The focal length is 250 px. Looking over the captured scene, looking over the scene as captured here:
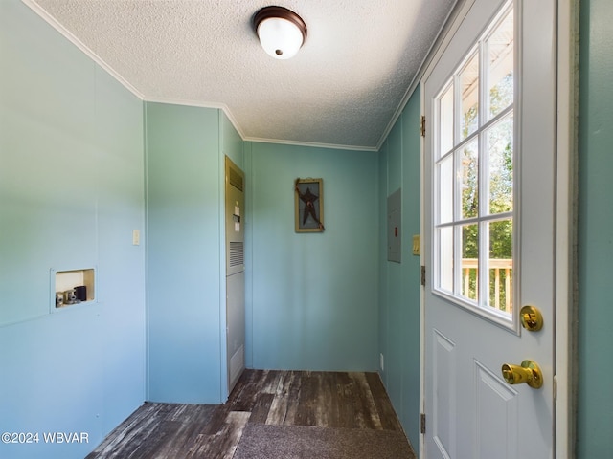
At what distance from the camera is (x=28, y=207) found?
1117 mm

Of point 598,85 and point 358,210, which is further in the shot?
point 358,210

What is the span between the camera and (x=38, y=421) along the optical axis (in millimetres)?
1149

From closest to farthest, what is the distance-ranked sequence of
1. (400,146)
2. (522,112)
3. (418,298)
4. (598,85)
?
1. (598,85)
2. (522,112)
3. (418,298)
4. (400,146)

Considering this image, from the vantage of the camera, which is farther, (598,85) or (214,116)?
(214,116)

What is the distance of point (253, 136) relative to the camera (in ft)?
7.95

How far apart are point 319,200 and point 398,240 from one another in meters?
0.93

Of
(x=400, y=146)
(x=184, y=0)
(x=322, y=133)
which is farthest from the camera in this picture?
(x=322, y=133)

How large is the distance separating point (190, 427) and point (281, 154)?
2.26 m

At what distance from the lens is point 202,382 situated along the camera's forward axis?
1.88 metres

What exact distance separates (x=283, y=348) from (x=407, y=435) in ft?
3.98

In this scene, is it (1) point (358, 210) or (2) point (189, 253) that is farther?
(1) point (358, 210)

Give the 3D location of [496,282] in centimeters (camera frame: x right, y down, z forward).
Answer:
(64, 18, 84)

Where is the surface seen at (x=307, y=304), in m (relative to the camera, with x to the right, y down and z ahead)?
(0.01, 0.73, 2.44)

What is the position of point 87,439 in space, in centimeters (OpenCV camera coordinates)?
(-121, 116, 139)

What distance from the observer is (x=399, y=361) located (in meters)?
1.74

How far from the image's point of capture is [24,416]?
1.10m

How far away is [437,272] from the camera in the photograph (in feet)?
4.01

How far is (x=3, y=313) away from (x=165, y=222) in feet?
3.15

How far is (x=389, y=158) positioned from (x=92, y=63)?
80.2 inches

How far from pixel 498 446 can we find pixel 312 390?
157 centimetres

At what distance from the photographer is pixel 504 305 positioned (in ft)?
2.63

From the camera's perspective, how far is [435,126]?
1.24m
